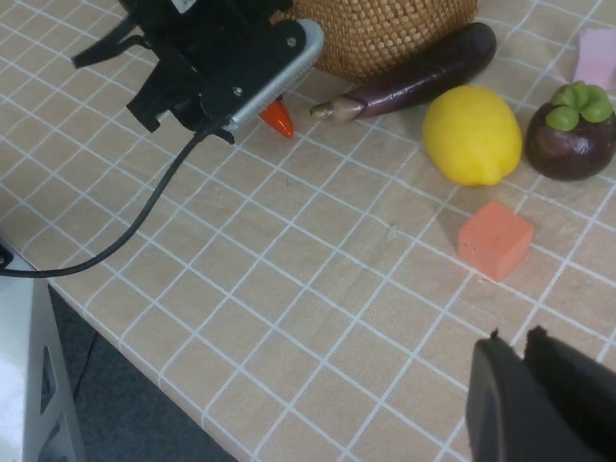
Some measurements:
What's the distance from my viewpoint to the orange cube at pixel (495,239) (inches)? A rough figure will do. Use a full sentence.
The estimated depth of the orange cube at pixel (495,239) from the camera is 16in.

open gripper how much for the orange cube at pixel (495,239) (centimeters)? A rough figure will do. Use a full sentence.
Edge to edge, the orange cube at pixel (495,239) spans 5cm.

